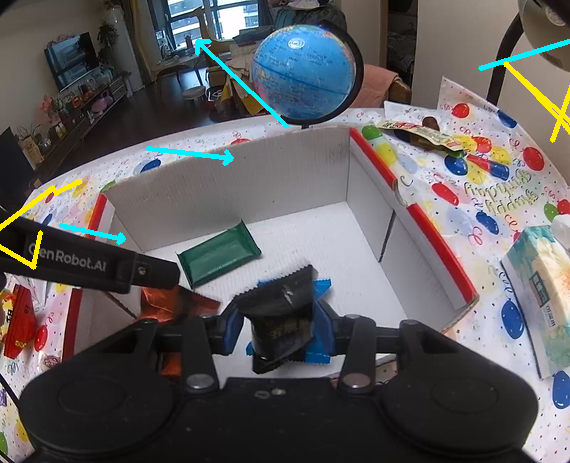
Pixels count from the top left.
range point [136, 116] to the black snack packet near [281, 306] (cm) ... 339.8
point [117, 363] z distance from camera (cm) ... 5.6
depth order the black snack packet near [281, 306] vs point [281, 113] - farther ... point [281, 113]
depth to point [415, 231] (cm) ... 17.9
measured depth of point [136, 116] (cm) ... 260.8
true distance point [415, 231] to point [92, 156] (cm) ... 295.4
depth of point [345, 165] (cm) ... 28.6
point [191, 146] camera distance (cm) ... 46.5
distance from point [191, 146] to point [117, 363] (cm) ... 48.0
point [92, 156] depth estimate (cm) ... 213.4
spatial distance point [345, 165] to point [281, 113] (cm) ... 11.3
